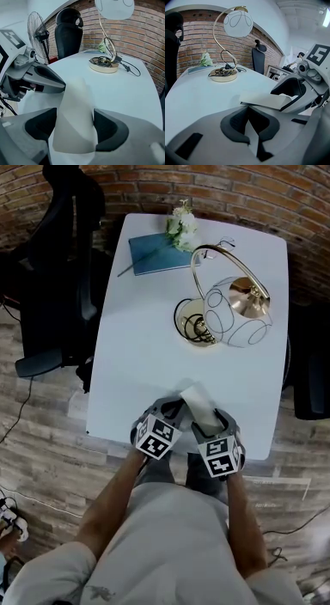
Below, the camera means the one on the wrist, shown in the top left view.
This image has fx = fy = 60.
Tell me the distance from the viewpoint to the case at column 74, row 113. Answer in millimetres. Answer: I'd estimate 85 millimetres.
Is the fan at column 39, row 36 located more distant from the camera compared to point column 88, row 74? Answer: Yes
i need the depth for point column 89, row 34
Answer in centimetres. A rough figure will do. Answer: Depth: 60 centimetres.
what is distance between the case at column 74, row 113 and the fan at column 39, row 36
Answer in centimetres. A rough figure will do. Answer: Straight line: 109 centimetres.
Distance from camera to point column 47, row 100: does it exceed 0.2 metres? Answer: No
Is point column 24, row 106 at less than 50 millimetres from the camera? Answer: No
